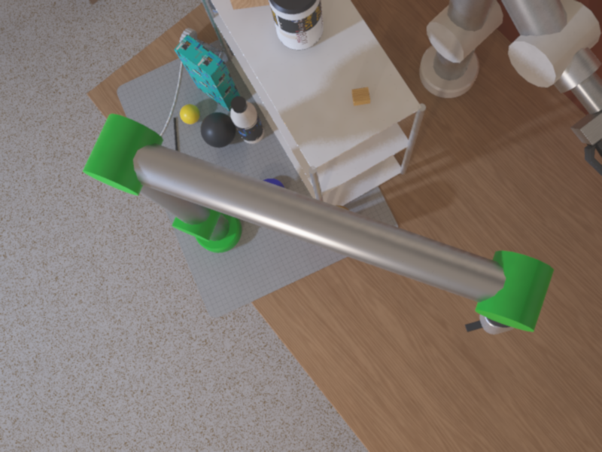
Measured in 3D, the distance from the box at x=207, y=71 to the ball at x=217, y=129 is 12.9 centimeters.
Measured in 3D, the distance from the bottle at x=246, y=120 to pixel x=493, y=163 is 51.6 centimeters.
Measured in 3D, the distance from pixel x=499, y=350 to pixel x=123, y=117 is 82.5 centimeters.
Measured in 3D, the distance from pixel x=86, y=144 to pixel x=176, y=261 is 57.0 centimeters.
Measured in 3D, the distance from pixel x=406, y=78 to pixel x=401, y=302 is 48.1 centimeters.
The distance between the camera and the bottle at x=246, y=120 comes out to 113.2 centimeters.
Comparing pixel x=123, y=117 with the ball at x=217, y=129, the object at greater depth is the ball at x=217, y=129.
